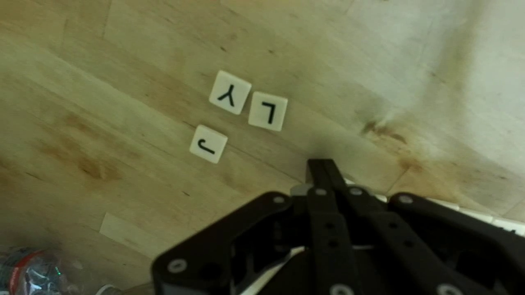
How wide is the tile at (208, 142) from the gripper's point of view? No need to be exact. Don't use digits.
Two centimetres

